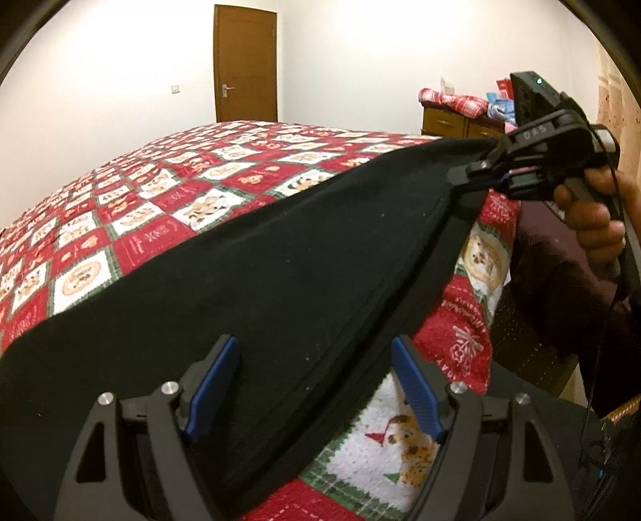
Operator: Estimate how far from the lens point x=165, y=401 is.
Robot: Close to 63 mm.
Operator: Estimate how far from the lens point x=325, y=352 is.
Robot: Close to 112 mm.
Operator: Estimate how far from the lens point x=331, y=153 is.
Robot: Close to 376 mm.
Operator: Estimate how far from the lens point x=201, y=467 is.
Robot: Close to 72 mm.
Operator: Estimate how far from the lens point x=418, y=186 is.
Robot: Close to 216 mm.
